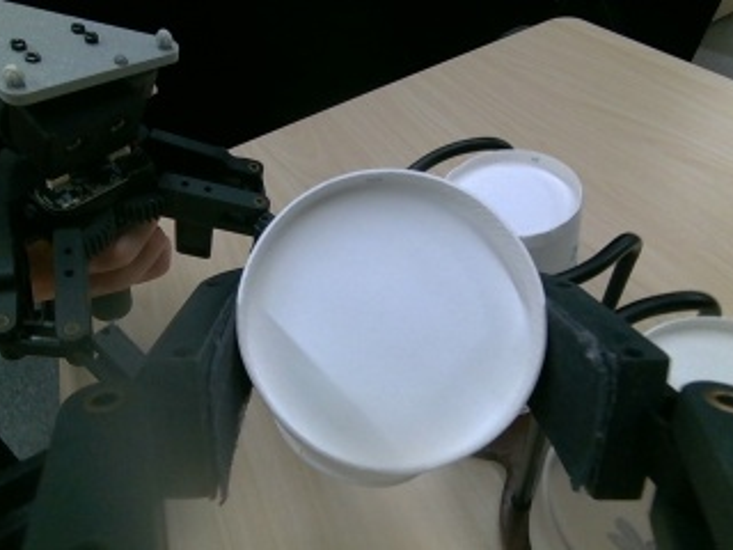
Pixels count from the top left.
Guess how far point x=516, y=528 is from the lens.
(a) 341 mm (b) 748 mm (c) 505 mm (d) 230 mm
(d) 230 mm
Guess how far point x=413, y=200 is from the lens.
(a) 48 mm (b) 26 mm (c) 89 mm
(c) 89 mm
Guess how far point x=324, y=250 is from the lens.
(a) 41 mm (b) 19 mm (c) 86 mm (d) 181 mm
(c) 86 mm
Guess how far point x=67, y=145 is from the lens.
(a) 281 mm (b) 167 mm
(b) 167 mm
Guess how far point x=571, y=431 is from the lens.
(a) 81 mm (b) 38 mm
(a) 81 mm
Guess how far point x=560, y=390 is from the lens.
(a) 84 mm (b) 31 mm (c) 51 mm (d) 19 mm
(a) 84 mm
